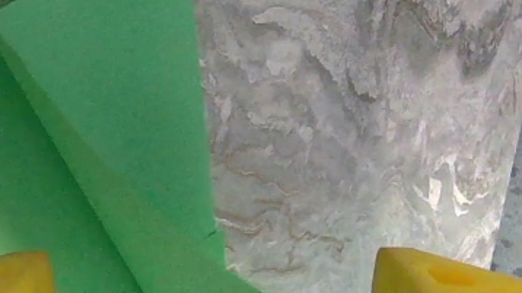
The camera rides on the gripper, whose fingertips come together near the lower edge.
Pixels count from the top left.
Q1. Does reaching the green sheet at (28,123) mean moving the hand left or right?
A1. left

